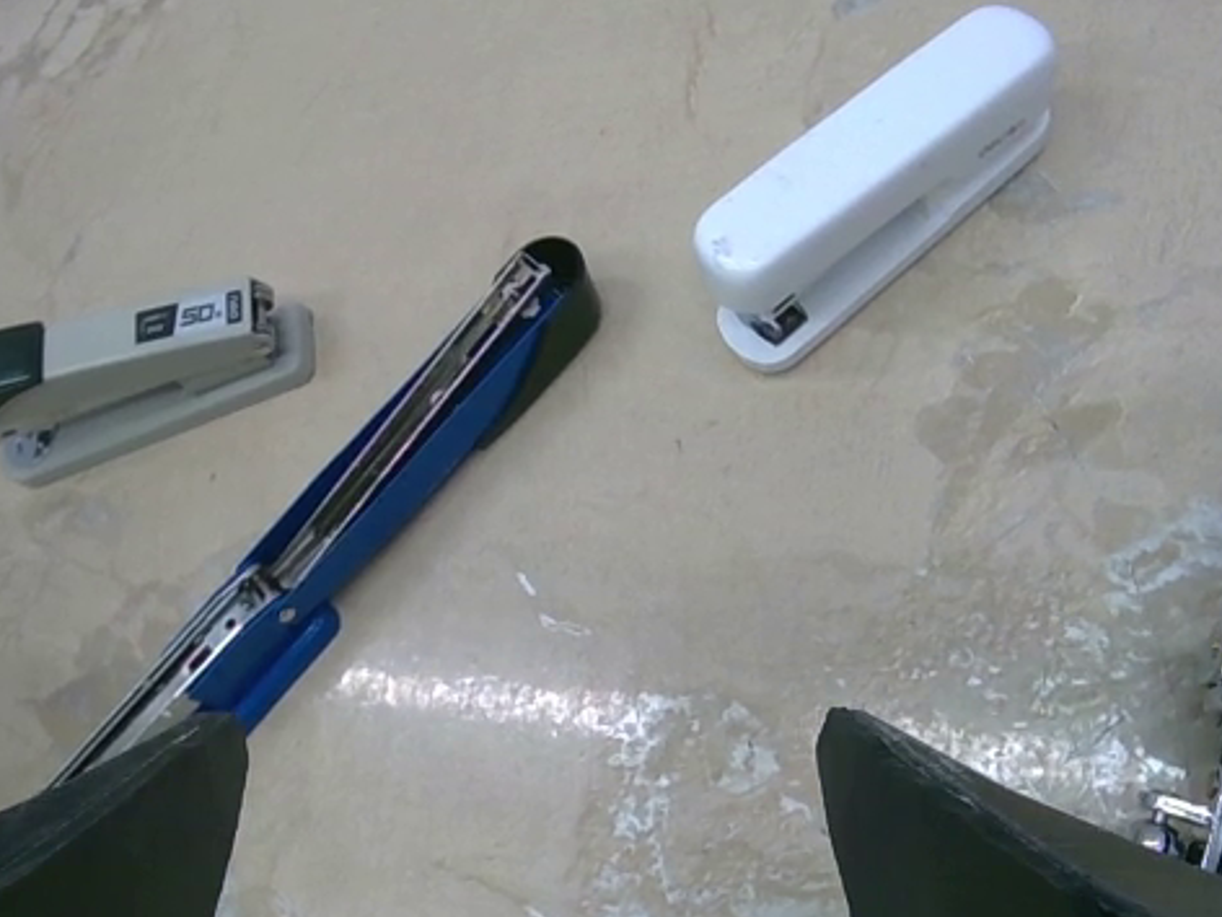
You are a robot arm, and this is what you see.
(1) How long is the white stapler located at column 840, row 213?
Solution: Approximately 10.5 centimetres.
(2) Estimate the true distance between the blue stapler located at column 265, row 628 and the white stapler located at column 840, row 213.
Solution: Approximately 20.5 centimetres.
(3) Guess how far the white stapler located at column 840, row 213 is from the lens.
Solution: Approximately 25.4 centimetres.
